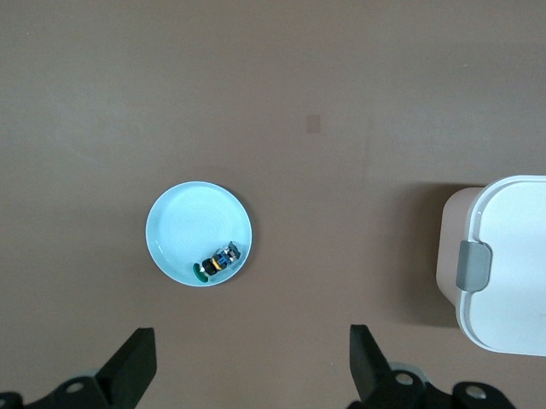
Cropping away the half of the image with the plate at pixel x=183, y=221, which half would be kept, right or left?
right
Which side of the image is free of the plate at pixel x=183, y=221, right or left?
right
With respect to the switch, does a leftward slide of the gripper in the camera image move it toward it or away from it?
toward it
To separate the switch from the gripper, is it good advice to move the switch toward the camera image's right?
no
